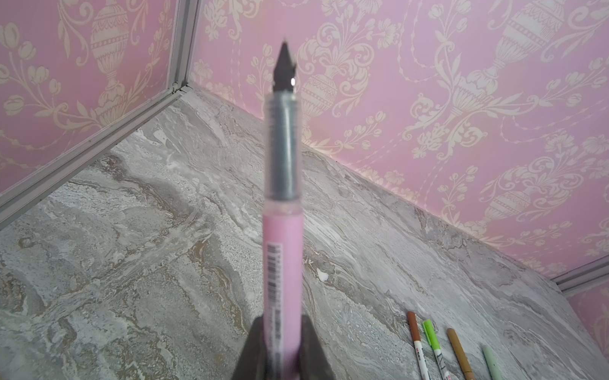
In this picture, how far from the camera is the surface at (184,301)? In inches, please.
That's 11.5 in.

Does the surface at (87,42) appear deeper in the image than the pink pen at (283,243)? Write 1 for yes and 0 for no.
1

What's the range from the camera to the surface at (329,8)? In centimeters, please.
50.2 cm.

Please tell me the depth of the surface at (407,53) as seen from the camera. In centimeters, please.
I'd say 53.2 cm.

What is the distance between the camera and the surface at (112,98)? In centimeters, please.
Roughly 42.8 cm from the viewpoint.

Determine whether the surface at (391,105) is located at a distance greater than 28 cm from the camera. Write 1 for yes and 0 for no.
1

